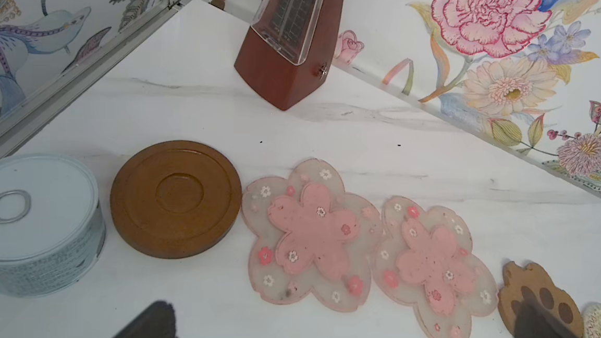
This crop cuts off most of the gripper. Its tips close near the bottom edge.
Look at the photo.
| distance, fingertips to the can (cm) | 24 |
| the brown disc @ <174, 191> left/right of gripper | left |
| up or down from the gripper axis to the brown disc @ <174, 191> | down |
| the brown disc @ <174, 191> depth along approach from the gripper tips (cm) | 21 |
